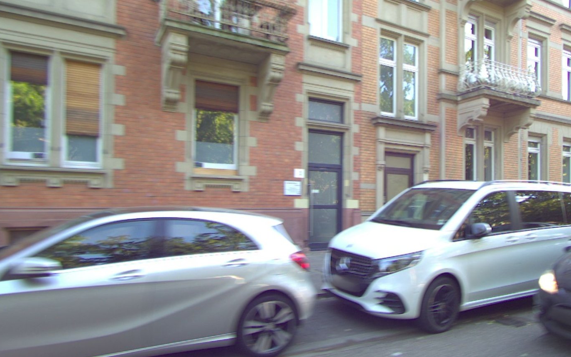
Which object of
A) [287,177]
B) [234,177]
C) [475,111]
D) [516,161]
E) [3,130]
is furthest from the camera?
[516,161]

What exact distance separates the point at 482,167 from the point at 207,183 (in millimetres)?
10309

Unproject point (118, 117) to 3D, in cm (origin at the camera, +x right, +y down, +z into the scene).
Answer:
(-343, -120, 882)

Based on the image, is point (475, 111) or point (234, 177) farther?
point (475, 111)

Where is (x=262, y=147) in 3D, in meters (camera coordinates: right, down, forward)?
(-0.55, -0.74, 10.18)

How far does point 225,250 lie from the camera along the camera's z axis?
3939 mm

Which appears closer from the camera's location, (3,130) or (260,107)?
(3,130)

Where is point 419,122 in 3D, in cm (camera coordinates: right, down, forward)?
(403, -162, 1212)

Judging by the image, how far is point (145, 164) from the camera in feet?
29.6

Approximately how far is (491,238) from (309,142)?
6.30m

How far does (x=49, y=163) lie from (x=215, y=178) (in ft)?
10.6

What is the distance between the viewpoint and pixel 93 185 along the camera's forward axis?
856 centimetres

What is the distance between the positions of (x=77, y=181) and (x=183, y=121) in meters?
2.45

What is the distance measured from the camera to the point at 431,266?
4.75 meters

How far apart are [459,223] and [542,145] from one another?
42.8 feet

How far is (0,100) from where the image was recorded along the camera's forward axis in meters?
8.05

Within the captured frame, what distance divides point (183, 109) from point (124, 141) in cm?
142

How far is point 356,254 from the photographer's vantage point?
203 inches

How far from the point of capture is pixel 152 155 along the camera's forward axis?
9.07 m

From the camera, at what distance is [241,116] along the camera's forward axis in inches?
395

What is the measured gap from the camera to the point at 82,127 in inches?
344

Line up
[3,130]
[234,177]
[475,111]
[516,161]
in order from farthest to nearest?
1. [516,161]
2. [475,111]
3. [234,177]
4. [3,130]

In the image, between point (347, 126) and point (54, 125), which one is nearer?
point (54, 125)
